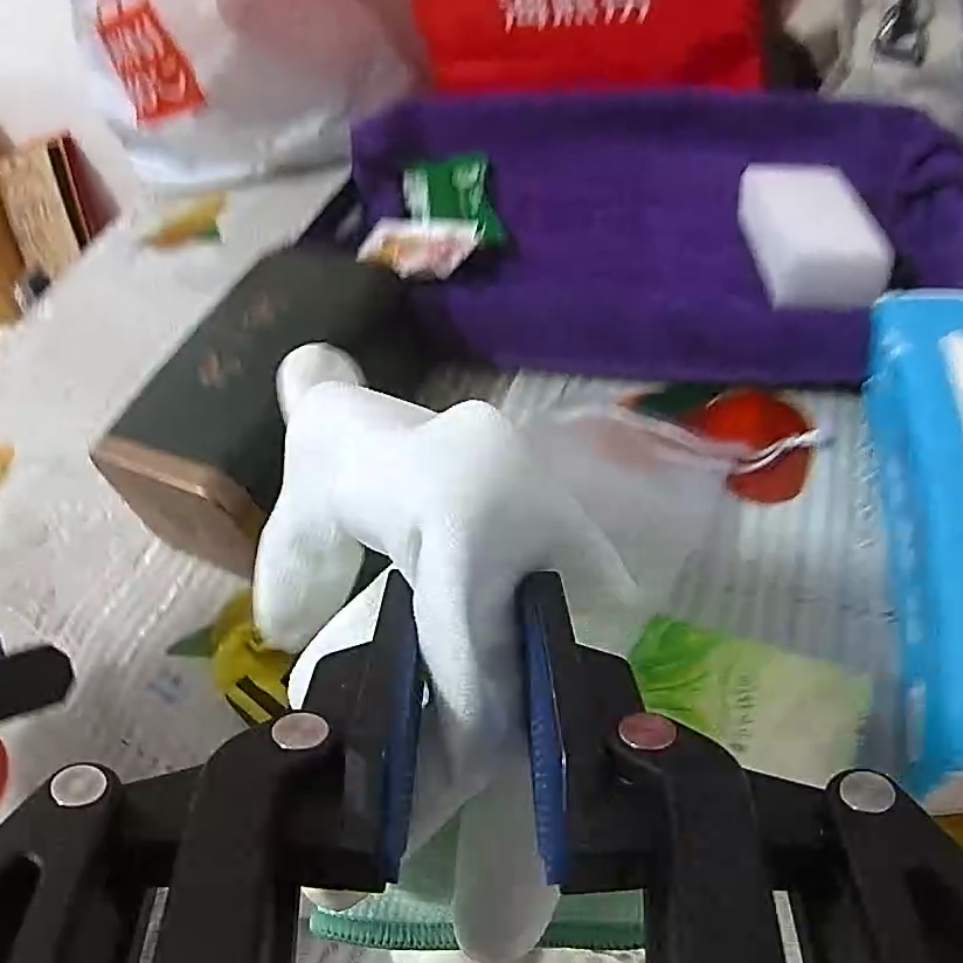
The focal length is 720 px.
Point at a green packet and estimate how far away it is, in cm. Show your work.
Position in the image: (442, 186)
Edge pixels: (406, 211), (487, 198)
Size in pixels = √((487 - 406)² + (211 - 198)²) = 82 px
Physical size ≈ 4.7 cm
Distance = focal length × physical size / size in pixels = 720 × 4.7 / 82 = 41.3 cm
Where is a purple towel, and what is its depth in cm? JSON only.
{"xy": [623, 270], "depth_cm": 33.1}
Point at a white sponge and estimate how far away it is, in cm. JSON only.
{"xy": [818, 244], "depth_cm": 26.2}
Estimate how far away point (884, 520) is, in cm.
21.6
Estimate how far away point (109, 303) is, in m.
0.441
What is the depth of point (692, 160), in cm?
38.9
